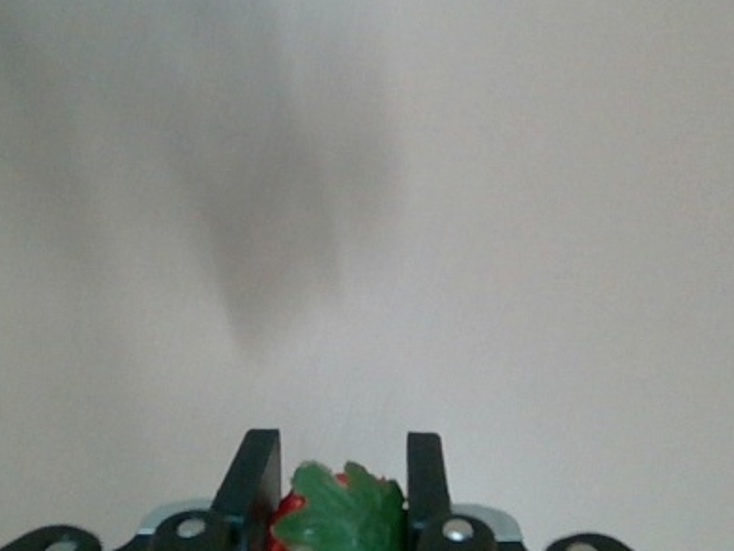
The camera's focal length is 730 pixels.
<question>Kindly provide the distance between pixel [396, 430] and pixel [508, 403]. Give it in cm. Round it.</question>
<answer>4 cm</answer>
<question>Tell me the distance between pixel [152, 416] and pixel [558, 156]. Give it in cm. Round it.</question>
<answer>16 cm</answer>
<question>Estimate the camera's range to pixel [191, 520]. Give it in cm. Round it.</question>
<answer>12 cm</answer>
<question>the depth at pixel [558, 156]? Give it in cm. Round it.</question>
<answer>24 cm</answer>
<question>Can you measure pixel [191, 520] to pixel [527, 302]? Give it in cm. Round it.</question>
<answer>15 cm</answer>
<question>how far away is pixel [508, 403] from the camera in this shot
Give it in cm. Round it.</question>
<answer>25 cm</answer>
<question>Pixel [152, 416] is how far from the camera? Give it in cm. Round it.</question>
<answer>24 cm</answer>
